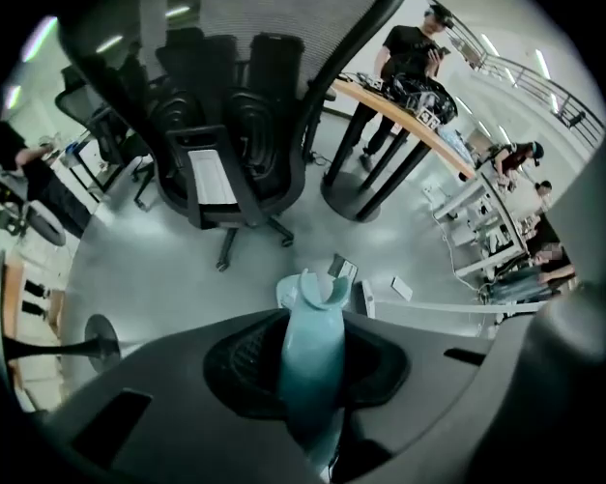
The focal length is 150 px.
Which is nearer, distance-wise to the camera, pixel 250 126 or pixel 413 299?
pixel 250 126

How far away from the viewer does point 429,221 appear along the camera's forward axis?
140.5 centimetres

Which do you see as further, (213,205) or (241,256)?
(241,256)

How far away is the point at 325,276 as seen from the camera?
89.2cm

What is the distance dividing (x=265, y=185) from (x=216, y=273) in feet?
2.029

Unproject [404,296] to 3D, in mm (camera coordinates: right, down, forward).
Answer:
(763, 411, 940)

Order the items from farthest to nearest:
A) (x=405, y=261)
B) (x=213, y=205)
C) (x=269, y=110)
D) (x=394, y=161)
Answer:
(x=394, y=161)
(x=405, y=261)
(x=213, y=205)
(x=269, y=110)

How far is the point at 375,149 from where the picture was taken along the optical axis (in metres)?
1.390

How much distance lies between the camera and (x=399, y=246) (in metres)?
1.127

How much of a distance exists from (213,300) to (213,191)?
0.642m

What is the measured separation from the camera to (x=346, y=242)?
1.032 meters

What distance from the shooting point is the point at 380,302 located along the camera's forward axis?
0.886 m

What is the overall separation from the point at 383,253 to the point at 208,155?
1.189m

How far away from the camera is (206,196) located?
0.338m

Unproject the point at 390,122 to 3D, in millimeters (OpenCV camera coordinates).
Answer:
(853, -1163, 1050)

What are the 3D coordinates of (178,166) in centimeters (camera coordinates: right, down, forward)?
(-32.2, -19.4, 28.5)

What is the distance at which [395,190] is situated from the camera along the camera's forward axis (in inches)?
58.13

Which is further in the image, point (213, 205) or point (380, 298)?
point (380, 298)

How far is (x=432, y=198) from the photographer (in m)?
1.643

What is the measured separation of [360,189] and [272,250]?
3.330ft

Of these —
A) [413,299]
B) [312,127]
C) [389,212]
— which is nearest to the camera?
[312,127]

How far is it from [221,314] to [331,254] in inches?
29.68

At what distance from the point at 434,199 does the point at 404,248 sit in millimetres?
1375
